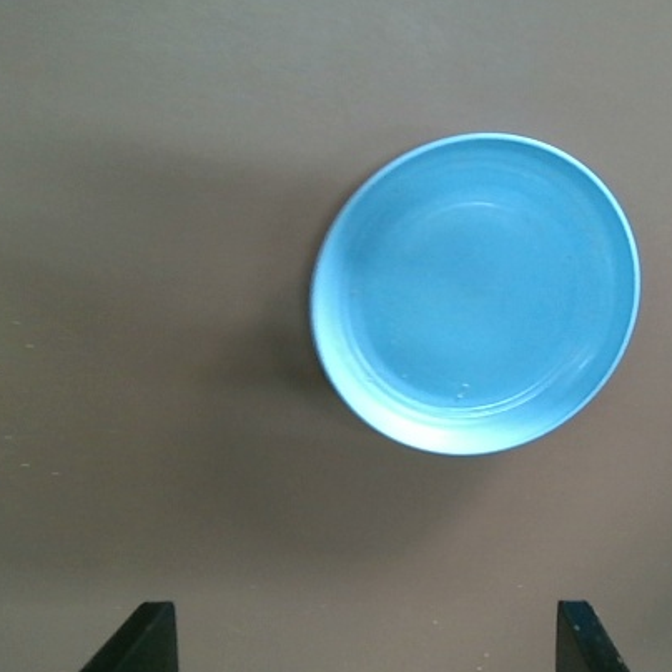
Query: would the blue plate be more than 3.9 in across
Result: Yep.
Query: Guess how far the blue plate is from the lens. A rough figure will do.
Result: 16 in.
